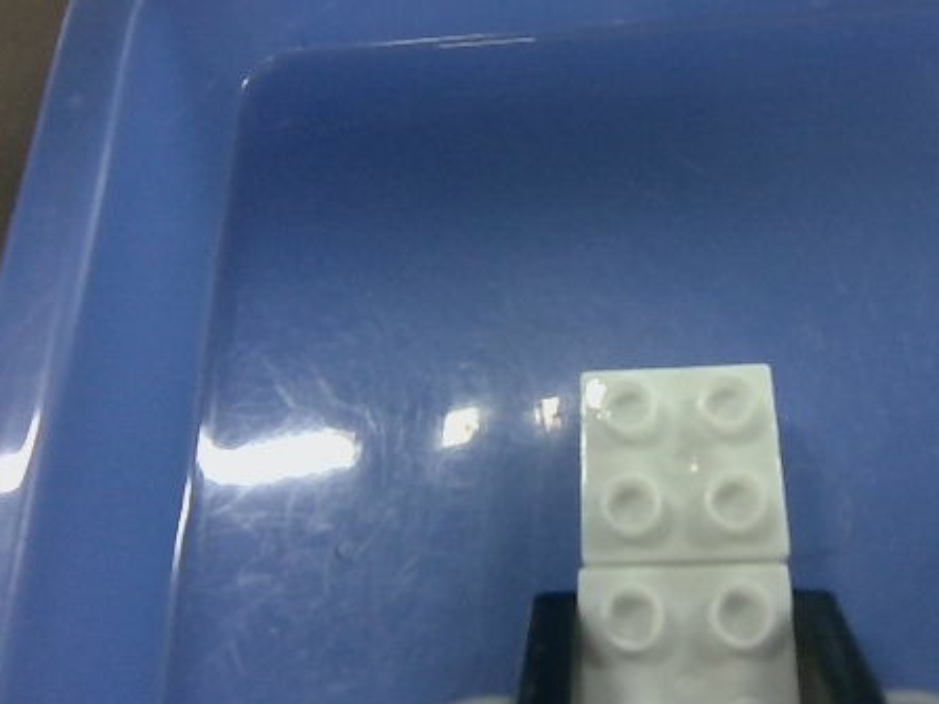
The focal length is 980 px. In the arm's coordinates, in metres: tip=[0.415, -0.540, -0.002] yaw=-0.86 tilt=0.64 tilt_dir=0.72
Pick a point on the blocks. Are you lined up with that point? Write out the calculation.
Blocks: pixel (681, 595)
Going straight down, the gripper lands at: (683, 654)
Offset right in the picture ≈ -0.001 m
Offset up in the picture ≈ 0.005 m
Picture right, in the arm's axes = (cos(yaw), sin(yaw)) = (cos(-0.86), sin(-0.86)) = (0.652, -0.758)
Picture up, in the arm's axes = (-sin(yaw), cos(yaw)) = (0.758, 0.652)
Move = offset right · picture right + offset up · picture up = -0.001 · (0.652, -0.758) + 0.005 · (0.758, 0.652) = (0.003, 0.004) m
Goal = tip + move = (0.415, -0.540) + (0.003, 0.004) = (0.418, -0.536) m
Distance to move = √(0.003² + 0.004²) = 0.005 m
Lined up (within 0.02 m)? 0.005 < 0.02, so yes
